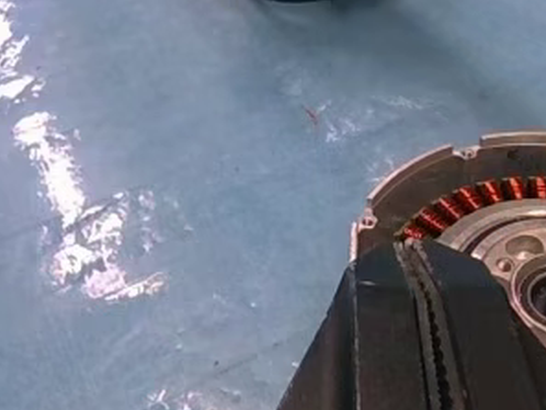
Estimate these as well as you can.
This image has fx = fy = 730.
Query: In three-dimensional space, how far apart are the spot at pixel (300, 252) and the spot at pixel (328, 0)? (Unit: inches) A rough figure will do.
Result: 5 inches.
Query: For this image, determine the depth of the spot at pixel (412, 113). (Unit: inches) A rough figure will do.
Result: 10 inches.
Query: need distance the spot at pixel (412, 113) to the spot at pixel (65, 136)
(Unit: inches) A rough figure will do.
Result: 5 inches.
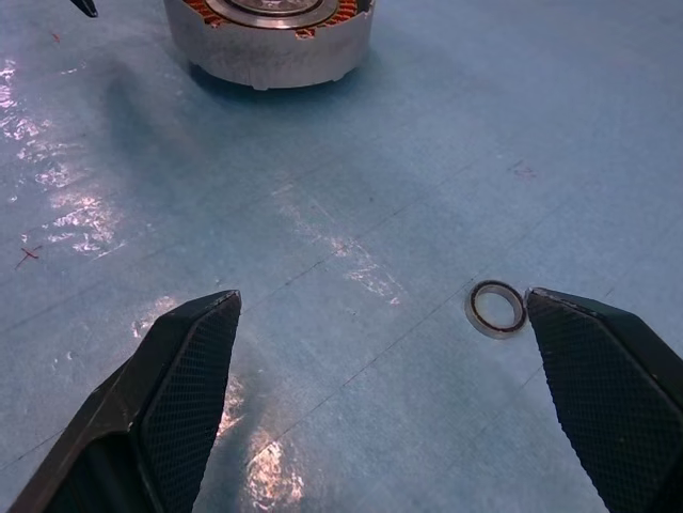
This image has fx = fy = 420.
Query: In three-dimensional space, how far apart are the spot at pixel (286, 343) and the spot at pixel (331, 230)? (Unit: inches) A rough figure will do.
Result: 2 inches.
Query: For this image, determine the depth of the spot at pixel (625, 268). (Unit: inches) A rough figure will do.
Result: 7 inches.
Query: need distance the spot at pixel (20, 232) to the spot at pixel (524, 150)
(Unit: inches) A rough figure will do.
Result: 8 inches.
